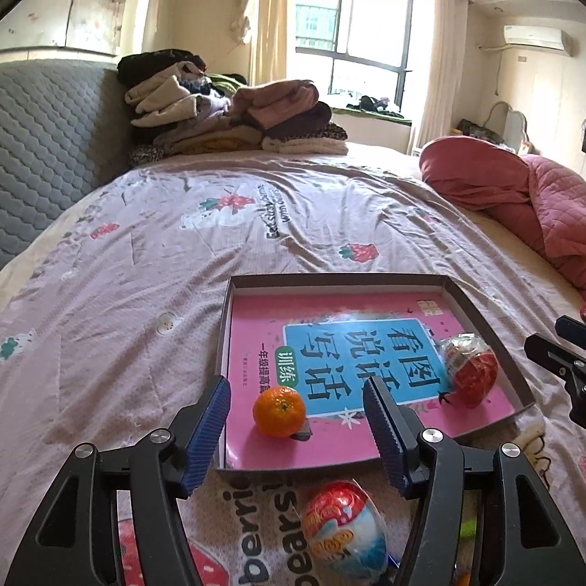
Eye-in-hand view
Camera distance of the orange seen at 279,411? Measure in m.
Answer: Maybe 0.194 m.
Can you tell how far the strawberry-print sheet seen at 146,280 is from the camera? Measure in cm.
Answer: 34.1 cm, roughly.
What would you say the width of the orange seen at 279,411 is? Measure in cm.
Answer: 4.0 cm or so.
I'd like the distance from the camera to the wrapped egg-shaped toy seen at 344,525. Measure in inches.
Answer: Roughly 4.6 in from the viewpoint.
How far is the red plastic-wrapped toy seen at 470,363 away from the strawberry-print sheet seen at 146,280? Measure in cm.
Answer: Best guess: 39.9 cm.
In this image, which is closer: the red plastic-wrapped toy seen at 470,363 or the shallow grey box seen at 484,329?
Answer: The red plastic-wrapped toy, I think.
